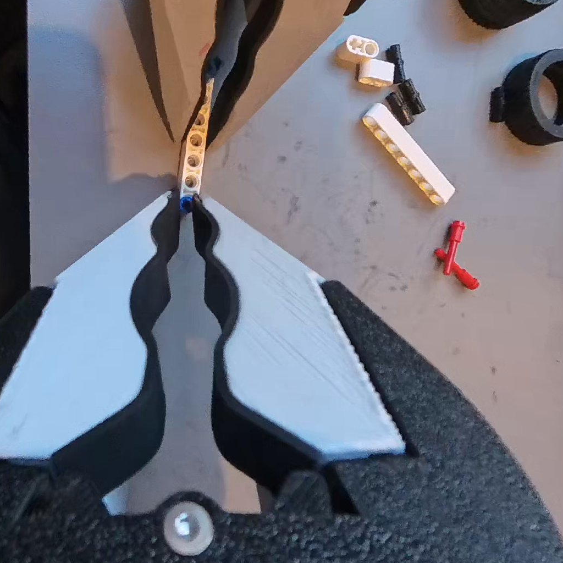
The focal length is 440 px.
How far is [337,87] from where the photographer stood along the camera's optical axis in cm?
19.5

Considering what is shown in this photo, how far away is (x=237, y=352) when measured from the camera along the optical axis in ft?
0.27

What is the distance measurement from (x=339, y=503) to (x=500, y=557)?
18 millimetres

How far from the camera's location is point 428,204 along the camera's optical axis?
220 mm

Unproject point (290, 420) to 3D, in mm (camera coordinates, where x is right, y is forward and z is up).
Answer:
(0, 72, -21)

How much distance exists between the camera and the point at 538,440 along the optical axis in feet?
0.85

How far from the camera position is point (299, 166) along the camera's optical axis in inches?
7.50

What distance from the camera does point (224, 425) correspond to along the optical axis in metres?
0.08

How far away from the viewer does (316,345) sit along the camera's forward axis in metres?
0.09

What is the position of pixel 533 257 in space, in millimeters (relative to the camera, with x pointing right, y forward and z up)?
(119, 250, 14)

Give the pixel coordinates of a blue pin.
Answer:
(183, 203)

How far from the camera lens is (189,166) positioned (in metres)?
0.16
